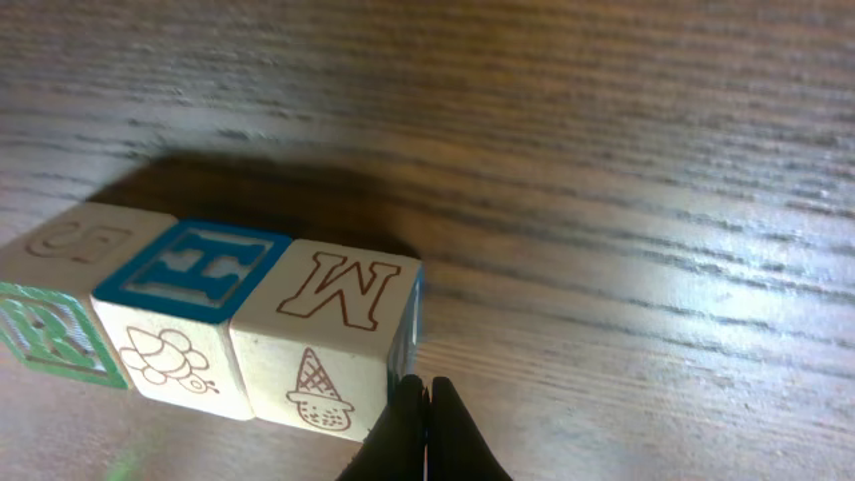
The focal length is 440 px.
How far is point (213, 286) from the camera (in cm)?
8.6
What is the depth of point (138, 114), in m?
0.092
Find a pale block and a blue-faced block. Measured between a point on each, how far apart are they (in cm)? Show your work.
Pale block: pixel (58, 261), depth ≈ 9.0 cm
Blue-faced block: pixel (170, 298), depth ≈ 8.3 cm
Difference in the image plane ≈ 2.9 cm
Depth difference = 9.0 - 8.3 = 0.7 cm
Total distance = √(difference in the image plane² + depth difference²) = √(2.9² + 0.7²) = 3.0 cm
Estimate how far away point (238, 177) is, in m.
0.096
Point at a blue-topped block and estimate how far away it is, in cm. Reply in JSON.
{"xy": [189, 279], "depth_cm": 8.7}
